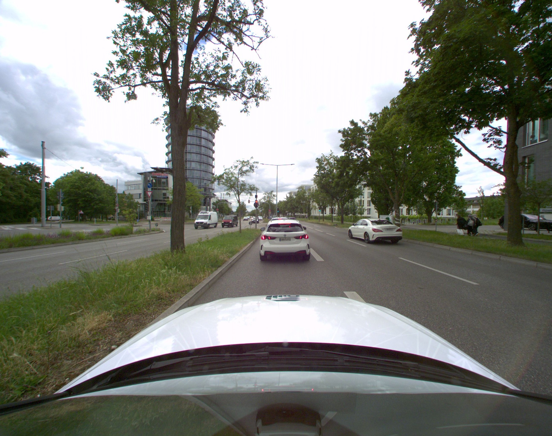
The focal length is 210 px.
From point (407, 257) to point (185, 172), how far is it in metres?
8.40

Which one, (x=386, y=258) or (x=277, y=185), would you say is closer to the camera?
(x=386, y=258)

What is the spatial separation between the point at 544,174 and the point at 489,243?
13439mm

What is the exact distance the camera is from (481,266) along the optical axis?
609 cm

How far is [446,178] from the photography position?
28.1 meters

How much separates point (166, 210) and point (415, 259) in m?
80.0

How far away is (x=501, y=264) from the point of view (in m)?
6.35

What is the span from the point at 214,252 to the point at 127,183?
92.7m

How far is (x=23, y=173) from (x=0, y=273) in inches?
3159

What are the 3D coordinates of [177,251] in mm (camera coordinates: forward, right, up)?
(6364, -3167, -1046)

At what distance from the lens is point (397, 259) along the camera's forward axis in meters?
7.24

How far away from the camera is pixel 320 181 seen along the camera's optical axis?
33.6 meters

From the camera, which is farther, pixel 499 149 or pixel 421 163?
pixel 421 163

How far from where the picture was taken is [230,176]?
16646 mm

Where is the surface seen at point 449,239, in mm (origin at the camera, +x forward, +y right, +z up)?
(10403, 8523, -1132)

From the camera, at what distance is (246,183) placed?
16.4 meters

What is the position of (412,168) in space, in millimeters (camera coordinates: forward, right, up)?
(19488, 12528, 4483)

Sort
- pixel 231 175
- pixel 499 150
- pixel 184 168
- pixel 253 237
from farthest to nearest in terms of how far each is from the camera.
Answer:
pixel 231 175
pixel 253 237
pixel 499 150
pixel 184 168

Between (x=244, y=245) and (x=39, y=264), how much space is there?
7.35 meters

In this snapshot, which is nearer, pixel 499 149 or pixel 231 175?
pixel 499 149

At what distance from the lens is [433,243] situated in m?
10.2

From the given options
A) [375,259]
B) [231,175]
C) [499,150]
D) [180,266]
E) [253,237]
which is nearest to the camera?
[180,266]

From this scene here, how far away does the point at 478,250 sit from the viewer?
7.96m
